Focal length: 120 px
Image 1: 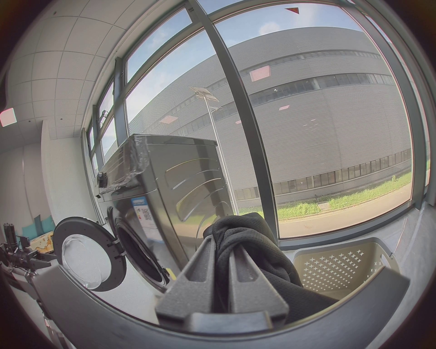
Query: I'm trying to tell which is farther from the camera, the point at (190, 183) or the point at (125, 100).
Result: That's the point at (125, 100).
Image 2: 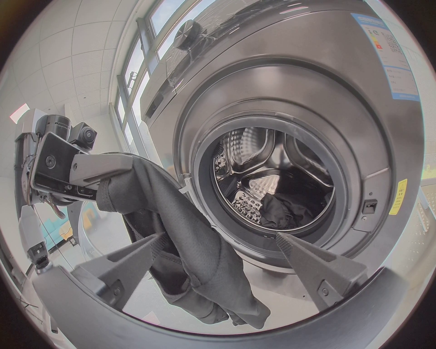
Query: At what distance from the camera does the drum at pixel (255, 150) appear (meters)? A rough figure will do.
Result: About 0.47m.
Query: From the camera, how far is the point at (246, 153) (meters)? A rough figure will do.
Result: The depth is 0.50m.
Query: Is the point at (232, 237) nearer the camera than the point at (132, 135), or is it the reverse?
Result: The point at (232, 237), it seems.
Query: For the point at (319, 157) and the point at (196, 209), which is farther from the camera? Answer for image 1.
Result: It would be the point at (319, 157).
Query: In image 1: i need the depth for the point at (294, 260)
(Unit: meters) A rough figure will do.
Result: Looks like 0.32m.
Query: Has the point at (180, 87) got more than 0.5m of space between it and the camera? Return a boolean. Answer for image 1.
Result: True
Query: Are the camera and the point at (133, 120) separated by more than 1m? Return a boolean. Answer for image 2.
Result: True
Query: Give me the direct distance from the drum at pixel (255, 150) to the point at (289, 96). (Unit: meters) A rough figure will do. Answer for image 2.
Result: Around 0.37m.
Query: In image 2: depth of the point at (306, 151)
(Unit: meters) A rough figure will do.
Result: I'd say 0.34m.
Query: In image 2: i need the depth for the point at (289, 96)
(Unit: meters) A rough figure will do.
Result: Roughly 0.11m.
